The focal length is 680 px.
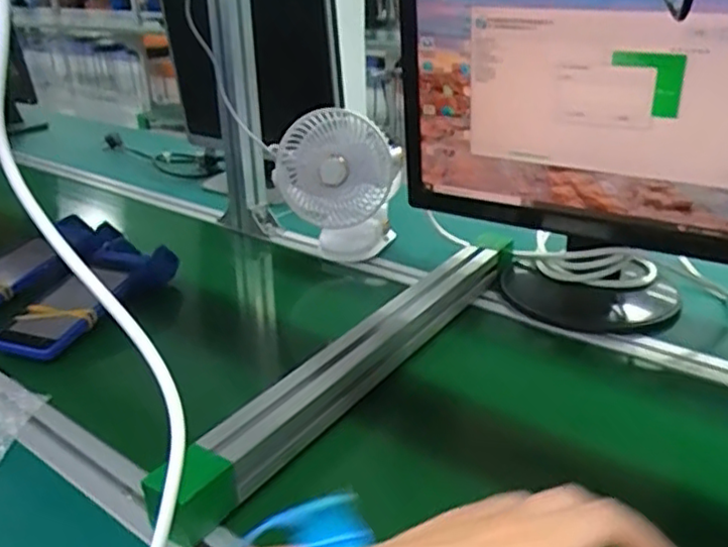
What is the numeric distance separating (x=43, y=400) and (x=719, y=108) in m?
0.669

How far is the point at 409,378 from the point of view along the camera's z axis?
0.685 meters

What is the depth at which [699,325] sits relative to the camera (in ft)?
2.421

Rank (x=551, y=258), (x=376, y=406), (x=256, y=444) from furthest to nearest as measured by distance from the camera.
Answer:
(x=551, y=258) → (x=376, y=406) → (x=256, y=444)

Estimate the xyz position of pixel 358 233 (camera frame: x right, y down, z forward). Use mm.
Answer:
(-7, -52, 880)

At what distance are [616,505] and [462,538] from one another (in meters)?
0.080

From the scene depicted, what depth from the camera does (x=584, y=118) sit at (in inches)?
26.72

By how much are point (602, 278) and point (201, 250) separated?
615mm

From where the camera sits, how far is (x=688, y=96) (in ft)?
2.077

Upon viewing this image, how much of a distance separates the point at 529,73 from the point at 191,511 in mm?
518

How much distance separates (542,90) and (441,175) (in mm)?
162

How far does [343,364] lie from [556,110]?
34.1cm

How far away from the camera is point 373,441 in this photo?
25.49 inches

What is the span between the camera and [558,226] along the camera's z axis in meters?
0.789

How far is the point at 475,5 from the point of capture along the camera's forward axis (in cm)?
68.7

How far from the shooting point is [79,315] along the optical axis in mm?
709

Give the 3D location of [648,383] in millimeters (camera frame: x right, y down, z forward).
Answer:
(331, 127, 790)

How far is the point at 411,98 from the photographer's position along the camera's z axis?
79.2cm

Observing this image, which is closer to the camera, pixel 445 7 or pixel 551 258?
pixel 445 7

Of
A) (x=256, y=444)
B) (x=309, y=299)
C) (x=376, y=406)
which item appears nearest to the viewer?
(x=256, y=444)

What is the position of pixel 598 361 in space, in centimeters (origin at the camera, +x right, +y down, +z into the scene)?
(28.5, 10.7, 82.6)

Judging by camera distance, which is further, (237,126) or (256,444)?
(237,126)

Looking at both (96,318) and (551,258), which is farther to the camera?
(551,258)
